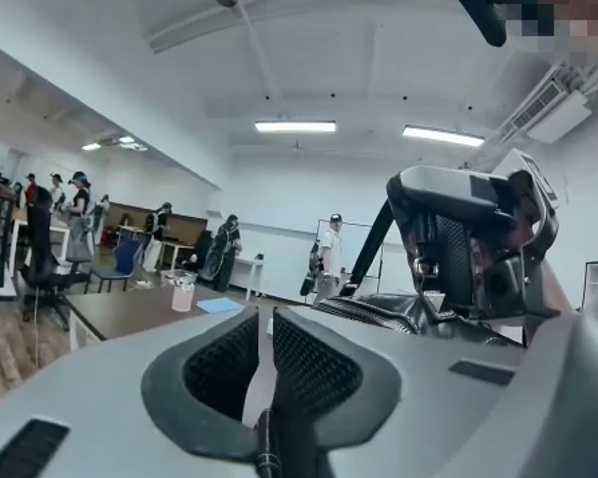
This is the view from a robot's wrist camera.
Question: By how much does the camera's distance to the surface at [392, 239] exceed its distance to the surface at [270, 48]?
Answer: 1.93 m.

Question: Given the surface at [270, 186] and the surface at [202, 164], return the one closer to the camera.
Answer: The surface at [202, 164].

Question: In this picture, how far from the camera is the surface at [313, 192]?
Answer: 4.17 m.

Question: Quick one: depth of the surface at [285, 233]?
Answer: 4.30 m.

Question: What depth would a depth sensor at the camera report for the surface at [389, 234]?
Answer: 3.89 m.

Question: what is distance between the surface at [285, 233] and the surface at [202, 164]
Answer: 2.24 m.

